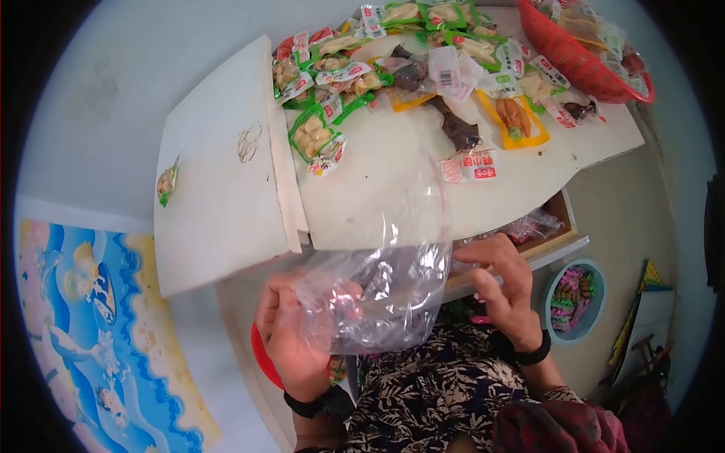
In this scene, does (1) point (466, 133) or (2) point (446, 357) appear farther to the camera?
(2) point (446, 357)

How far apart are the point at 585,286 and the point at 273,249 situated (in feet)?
3.792

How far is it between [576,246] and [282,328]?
0.424 metres

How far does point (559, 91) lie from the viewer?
24.5cm

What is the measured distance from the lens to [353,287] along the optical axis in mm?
173

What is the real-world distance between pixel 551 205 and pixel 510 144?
17.5cm

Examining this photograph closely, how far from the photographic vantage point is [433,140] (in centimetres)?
29.7

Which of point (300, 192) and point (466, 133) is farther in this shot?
point (300, 192)

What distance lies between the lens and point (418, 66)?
25.6cm

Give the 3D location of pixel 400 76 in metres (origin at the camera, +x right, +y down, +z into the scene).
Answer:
(0.043, -0.220, 0.269)

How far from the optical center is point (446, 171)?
29.0cm

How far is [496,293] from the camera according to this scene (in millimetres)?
213

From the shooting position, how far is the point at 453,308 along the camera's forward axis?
43.3cm

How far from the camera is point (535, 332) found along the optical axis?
23.4cm

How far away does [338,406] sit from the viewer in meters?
0.226

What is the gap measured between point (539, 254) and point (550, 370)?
19.4 cm

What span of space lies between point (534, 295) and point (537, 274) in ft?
0.383

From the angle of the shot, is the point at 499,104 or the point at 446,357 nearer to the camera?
the point at 499,104

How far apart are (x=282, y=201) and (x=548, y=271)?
1007mm

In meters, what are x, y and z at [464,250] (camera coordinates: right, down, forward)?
(0.111, 0.020, 0.259)

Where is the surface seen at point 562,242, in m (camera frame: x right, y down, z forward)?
(0.334, 0.015, 0.302)
